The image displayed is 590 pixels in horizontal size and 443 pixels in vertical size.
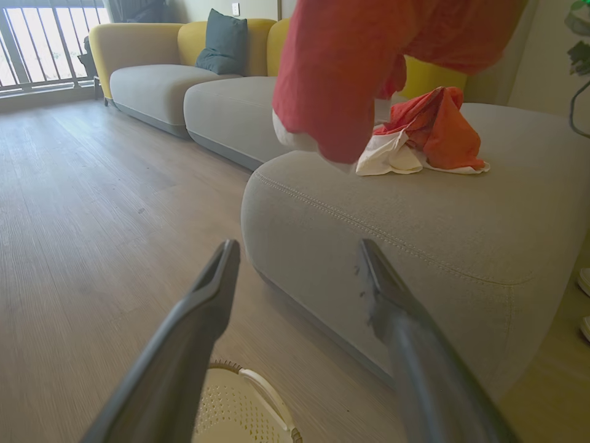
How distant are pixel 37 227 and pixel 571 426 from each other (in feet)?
5.132

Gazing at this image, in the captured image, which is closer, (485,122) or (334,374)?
(334,374)

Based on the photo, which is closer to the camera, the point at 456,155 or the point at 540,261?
the point at 540,261

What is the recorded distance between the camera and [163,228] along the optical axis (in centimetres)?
106.6

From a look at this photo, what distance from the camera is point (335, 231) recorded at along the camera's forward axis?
0.482 meters

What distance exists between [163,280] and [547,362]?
3.121 ft

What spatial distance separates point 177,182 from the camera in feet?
4.521

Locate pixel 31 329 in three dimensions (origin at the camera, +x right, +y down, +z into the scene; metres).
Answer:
(-0.621, 0.255, 0.717)

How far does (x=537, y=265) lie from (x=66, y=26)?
3856 mm

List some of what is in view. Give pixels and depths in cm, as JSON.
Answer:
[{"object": "red-and-white garment", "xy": [425, 136], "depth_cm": 51.1}]

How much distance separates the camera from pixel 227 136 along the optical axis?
4.675 feet

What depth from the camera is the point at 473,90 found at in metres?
1.288

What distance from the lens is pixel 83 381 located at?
60.8cm

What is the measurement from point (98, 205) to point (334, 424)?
116.6 centimetres

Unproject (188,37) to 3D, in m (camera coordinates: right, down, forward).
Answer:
(-0.842, -1.445, 2.347)

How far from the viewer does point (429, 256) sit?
0.388 m

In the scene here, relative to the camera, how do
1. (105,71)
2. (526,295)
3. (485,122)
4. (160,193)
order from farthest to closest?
(105,71) > (160,193) > (485,122) > (526,295)

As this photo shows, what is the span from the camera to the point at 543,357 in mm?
639
